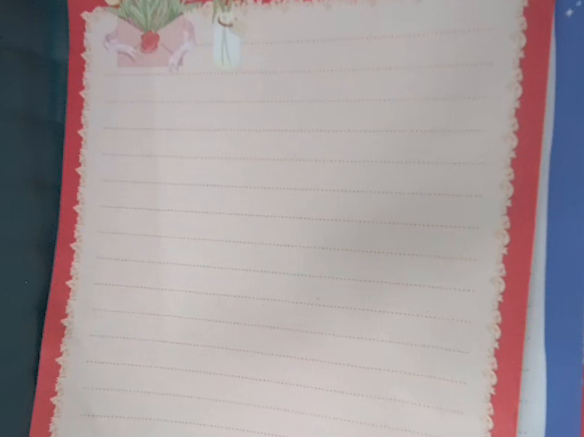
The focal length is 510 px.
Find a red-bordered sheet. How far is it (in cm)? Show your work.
Position in the image: (277, 399)
Edges: (56, 260), (526, 301)
Size in pixels = √((526 - 56)² + (301 - 260)²) = 472 px
Real size ≈ 16.8 cm
Depth = focal length · real size / size in pixels = 510 · 16.8 / 472 = 18.2 cm
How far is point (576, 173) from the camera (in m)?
0.147
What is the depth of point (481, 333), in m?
0.157
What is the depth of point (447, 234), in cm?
15.9
